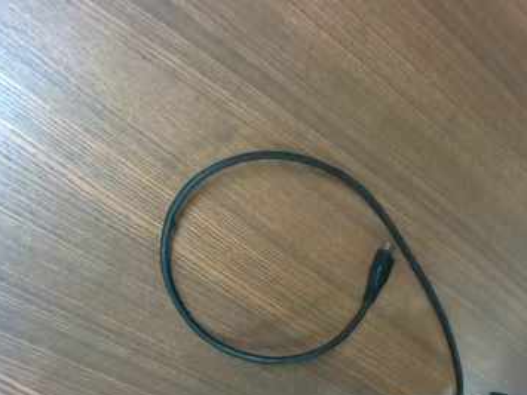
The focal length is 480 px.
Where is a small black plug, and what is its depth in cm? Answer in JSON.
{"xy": [382, 266], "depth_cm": 39.6}
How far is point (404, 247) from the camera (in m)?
0.405
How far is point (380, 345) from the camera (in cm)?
40.7
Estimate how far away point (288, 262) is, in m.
0.370
